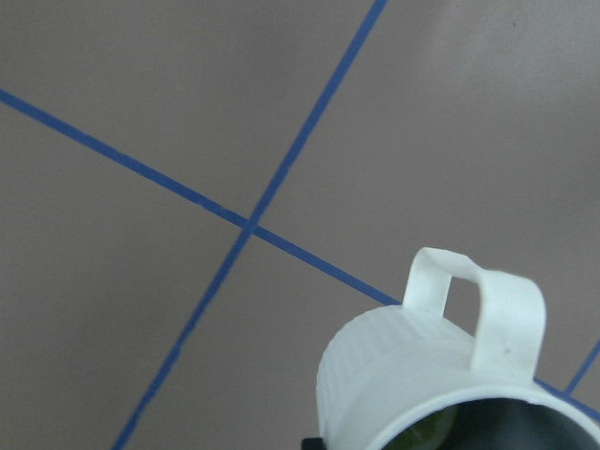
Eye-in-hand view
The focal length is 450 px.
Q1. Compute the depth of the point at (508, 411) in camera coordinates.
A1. 162 mm.

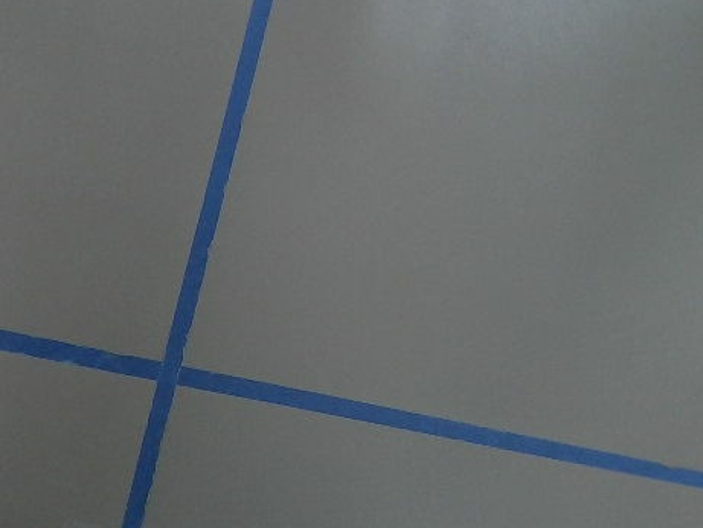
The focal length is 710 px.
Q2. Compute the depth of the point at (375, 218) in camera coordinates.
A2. 394 mm.

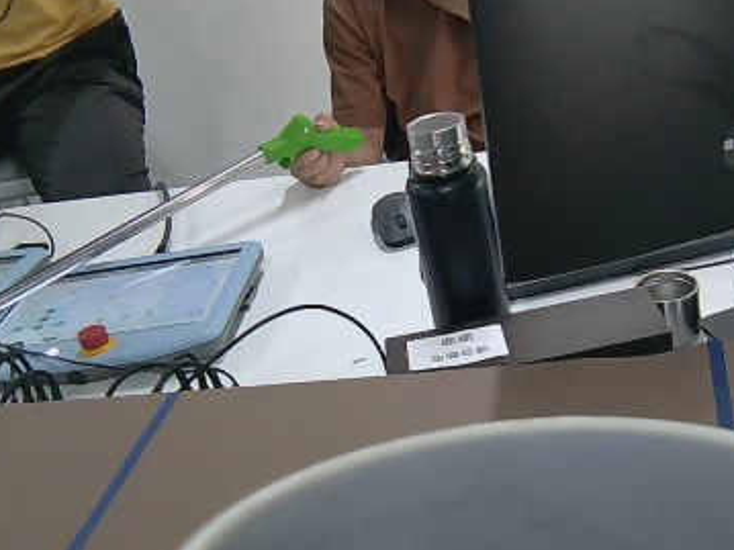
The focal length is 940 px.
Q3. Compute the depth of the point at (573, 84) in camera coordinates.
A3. 625 mm.

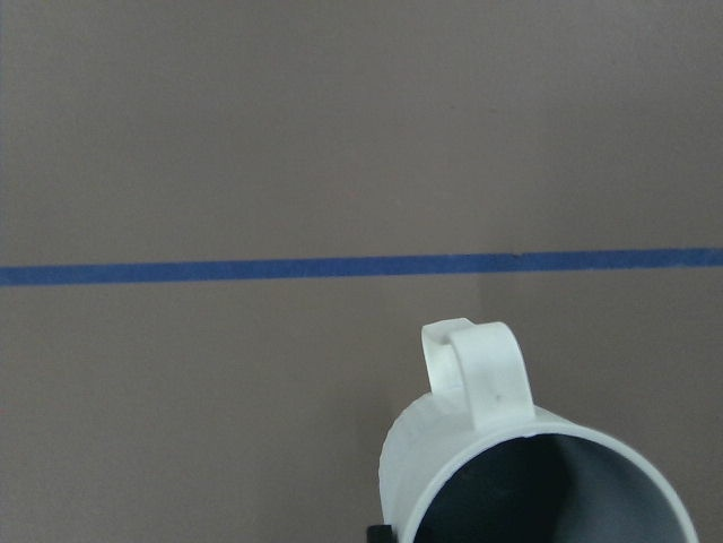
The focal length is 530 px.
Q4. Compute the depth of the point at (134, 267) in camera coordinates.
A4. 265 mm.

